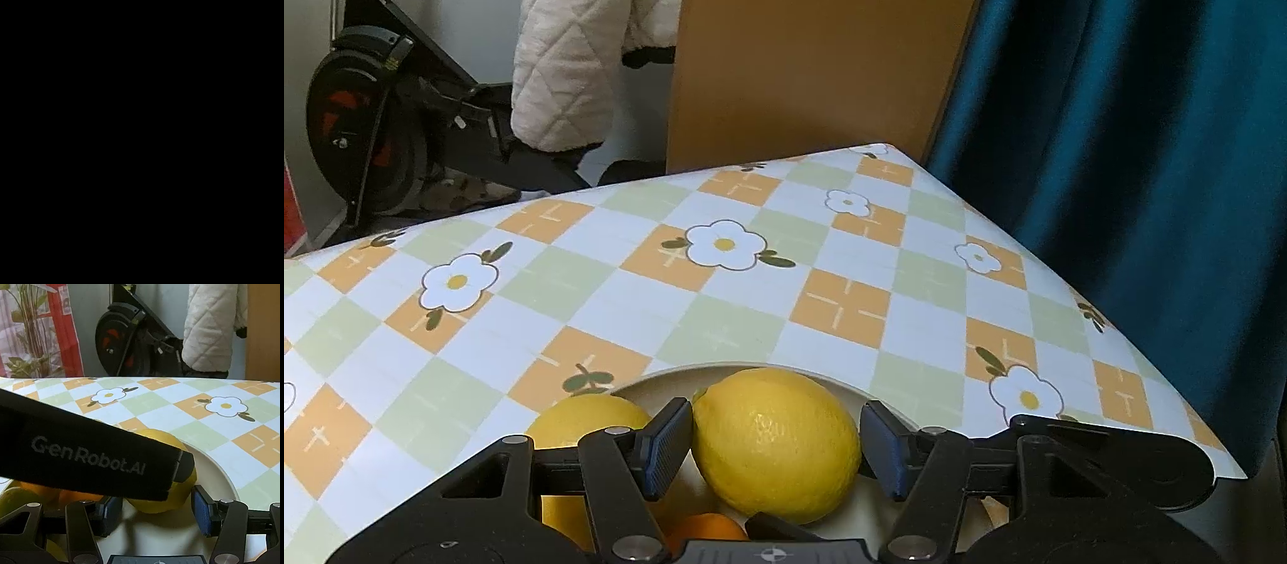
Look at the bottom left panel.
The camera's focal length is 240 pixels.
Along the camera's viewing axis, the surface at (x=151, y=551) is 6 in out.
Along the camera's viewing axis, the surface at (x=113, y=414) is 13 in out.
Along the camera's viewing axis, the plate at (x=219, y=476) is 7 in out.
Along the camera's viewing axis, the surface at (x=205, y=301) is 24 in out.
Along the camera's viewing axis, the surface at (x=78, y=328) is 55 in out.
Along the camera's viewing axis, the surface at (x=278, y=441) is 9 in out.
